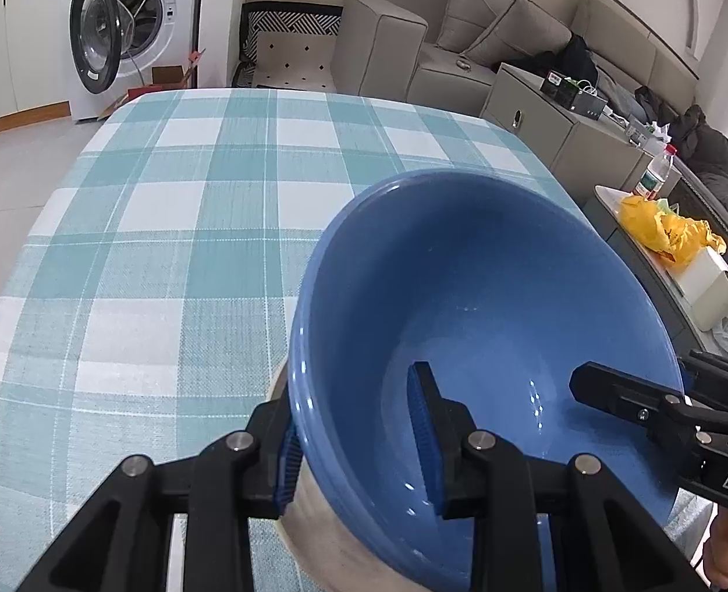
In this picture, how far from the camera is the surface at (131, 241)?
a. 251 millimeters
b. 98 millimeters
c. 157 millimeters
a. 251 millimeters
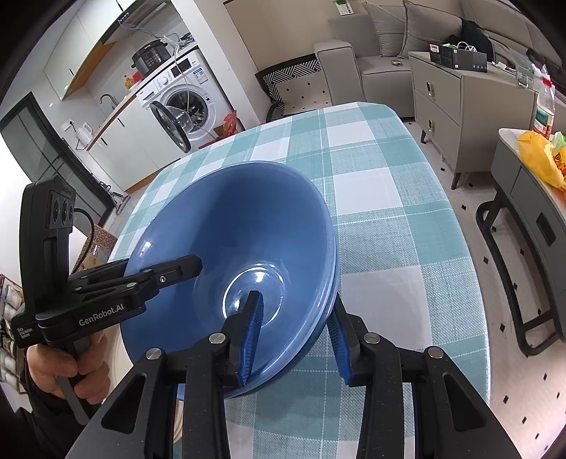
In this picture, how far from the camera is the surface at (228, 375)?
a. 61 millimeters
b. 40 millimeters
a. 61 millimeters
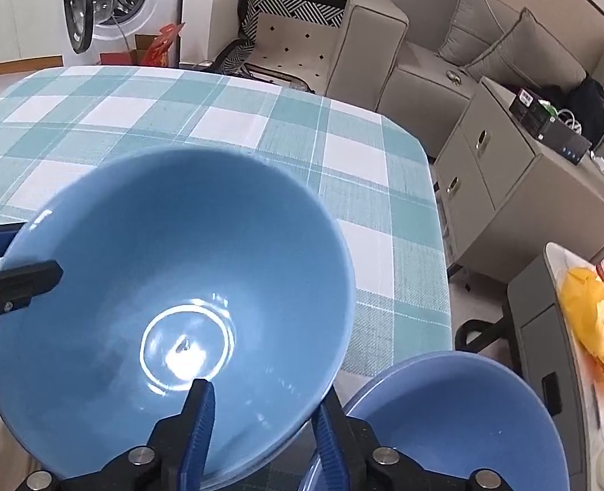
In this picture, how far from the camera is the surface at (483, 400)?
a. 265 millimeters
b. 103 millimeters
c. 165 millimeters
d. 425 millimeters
c. 165 millimeters
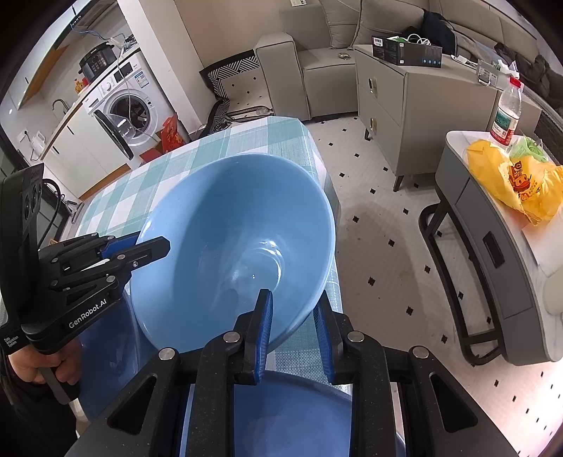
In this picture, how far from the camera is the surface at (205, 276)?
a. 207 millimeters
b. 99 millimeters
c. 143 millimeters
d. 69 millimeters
a. 207 millimeters
